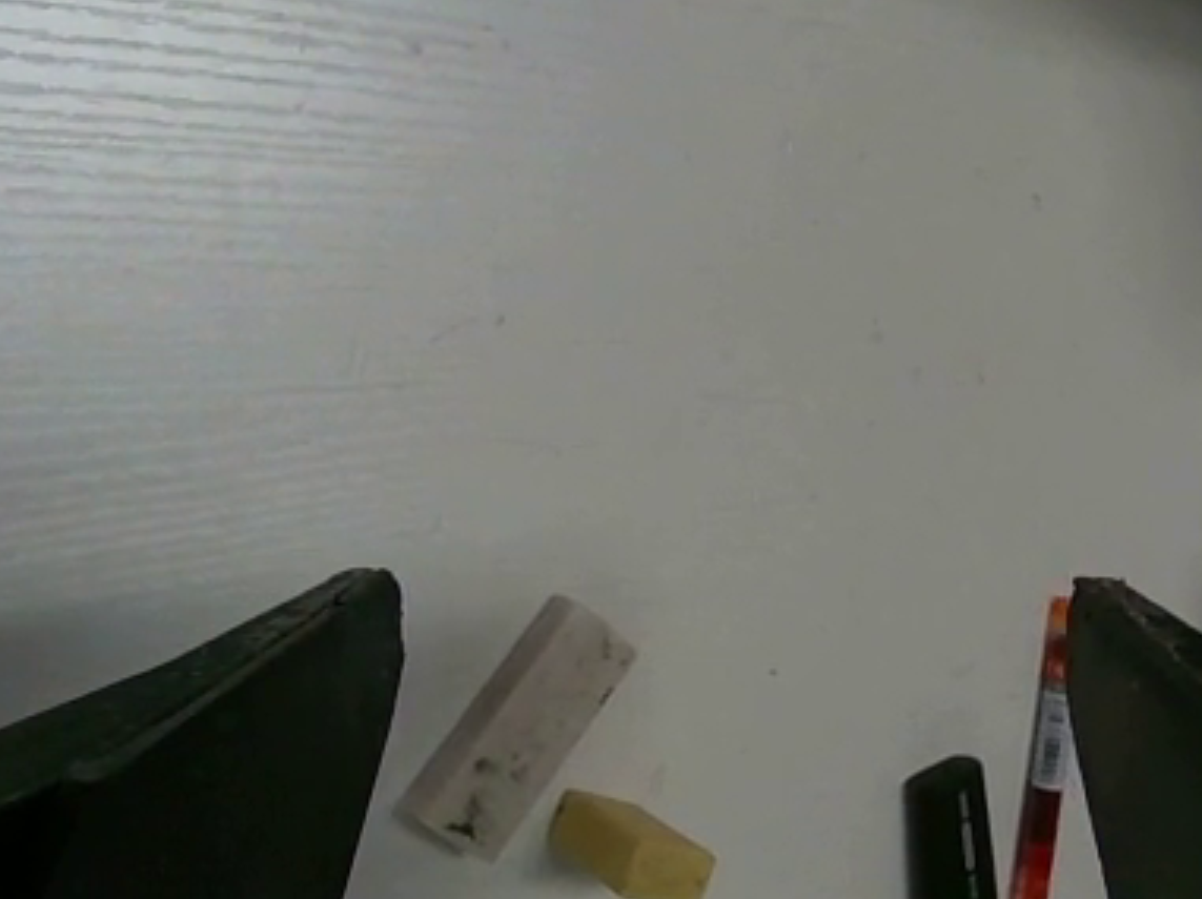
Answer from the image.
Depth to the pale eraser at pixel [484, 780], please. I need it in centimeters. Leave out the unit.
25.4
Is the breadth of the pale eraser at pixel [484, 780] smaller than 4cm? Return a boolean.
True
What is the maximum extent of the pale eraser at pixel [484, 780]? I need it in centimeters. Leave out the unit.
5.6
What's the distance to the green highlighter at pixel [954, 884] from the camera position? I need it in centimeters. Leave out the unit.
34.6
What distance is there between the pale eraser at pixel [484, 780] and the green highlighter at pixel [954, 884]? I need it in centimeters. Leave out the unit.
15.2
